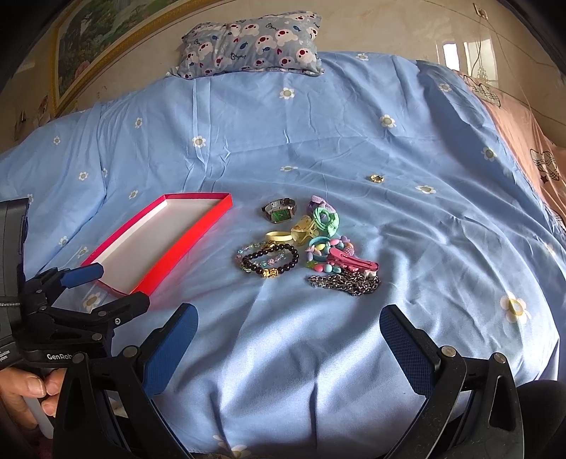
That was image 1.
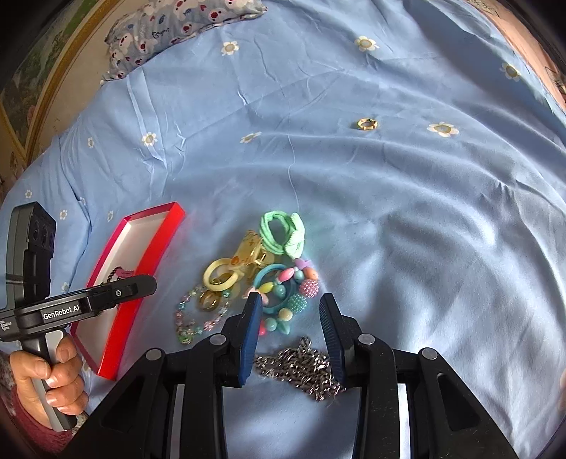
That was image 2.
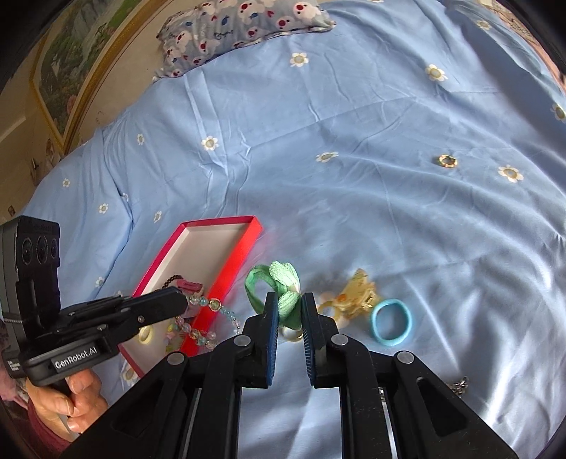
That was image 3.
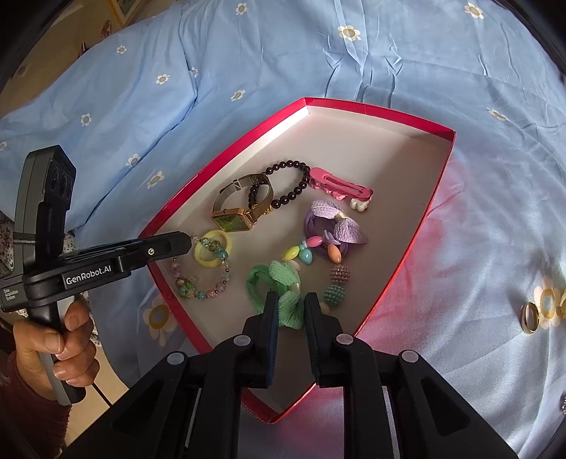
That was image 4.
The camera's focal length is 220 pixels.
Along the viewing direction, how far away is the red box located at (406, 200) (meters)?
About 0.157 m.

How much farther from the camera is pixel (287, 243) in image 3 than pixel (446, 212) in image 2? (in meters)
0.159 m.

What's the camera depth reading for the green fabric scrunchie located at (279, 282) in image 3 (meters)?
About 0.130 m.

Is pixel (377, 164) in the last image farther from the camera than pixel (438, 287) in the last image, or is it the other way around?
Pixel (377, 164) in the last image.

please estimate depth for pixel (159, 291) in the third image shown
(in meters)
About 0.144 m.

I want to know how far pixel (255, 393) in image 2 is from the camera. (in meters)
About 0.117 m.

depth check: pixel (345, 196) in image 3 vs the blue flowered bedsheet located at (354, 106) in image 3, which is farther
The blue flowered bedsheet located at (354, 106) in image 3.

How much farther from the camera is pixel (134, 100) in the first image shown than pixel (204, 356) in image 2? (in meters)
0.527 m.

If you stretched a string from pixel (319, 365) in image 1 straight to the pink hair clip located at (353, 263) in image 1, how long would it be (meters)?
About 0.119 m.

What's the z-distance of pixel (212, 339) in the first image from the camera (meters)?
About 0.175 m.

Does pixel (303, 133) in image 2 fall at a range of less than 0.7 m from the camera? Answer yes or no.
Yes.

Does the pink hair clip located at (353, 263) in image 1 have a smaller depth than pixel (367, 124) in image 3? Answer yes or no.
Yes.

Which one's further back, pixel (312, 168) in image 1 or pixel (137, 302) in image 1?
Pixel (312, 168) in image 1.

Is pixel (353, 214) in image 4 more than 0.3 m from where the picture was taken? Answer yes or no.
No.

